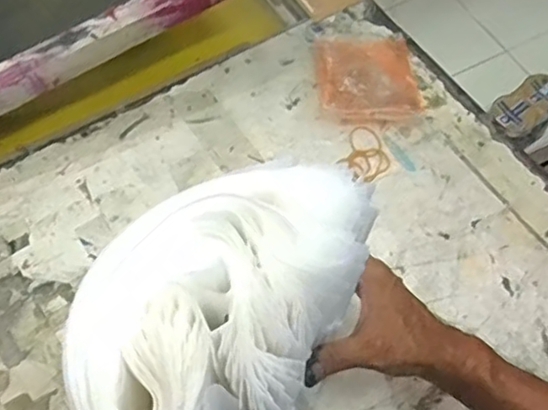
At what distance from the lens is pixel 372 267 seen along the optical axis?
468mm

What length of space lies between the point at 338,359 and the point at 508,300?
25.2cm

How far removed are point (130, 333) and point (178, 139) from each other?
385 mm

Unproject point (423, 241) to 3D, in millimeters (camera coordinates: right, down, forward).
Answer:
(150, 37, 634)

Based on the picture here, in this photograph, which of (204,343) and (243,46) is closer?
(204,343)

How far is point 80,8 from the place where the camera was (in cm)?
72.3

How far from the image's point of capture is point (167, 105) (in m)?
0.707

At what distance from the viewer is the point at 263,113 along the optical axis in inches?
27.82

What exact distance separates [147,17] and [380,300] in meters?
0.400

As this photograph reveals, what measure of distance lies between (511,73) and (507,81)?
29mm

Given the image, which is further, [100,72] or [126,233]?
[100,72]

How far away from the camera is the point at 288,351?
33.0 centimetres

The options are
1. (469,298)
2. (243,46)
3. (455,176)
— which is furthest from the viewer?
(243,46)

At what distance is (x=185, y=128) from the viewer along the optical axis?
2.271 feet

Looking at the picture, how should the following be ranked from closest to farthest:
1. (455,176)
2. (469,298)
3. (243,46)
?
(469,298) < (455,176) < (243,46)

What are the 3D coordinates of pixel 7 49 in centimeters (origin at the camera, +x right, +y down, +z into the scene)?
(-29.4, -17.2, 70.4)

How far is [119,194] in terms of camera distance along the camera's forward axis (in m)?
0.652

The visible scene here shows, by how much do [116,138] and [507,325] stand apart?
44.1 cm

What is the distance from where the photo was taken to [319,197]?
37.4 cm

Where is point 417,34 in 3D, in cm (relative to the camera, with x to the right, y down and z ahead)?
(42.3, -50.0, 186.6)

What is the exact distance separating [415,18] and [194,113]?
52.30 inches

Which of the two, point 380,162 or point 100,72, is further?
point 100,72

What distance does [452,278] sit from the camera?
61.3 cm
